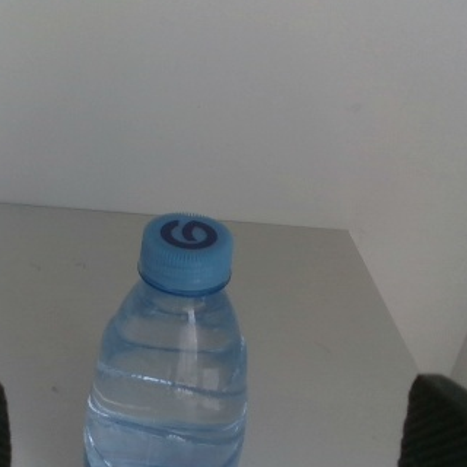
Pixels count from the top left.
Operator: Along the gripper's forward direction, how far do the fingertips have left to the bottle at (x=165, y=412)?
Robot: 9.8 cm.
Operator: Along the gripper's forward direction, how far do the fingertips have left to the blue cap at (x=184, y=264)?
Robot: 9.3 cm.
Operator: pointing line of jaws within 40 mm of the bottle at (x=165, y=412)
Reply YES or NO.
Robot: NO.
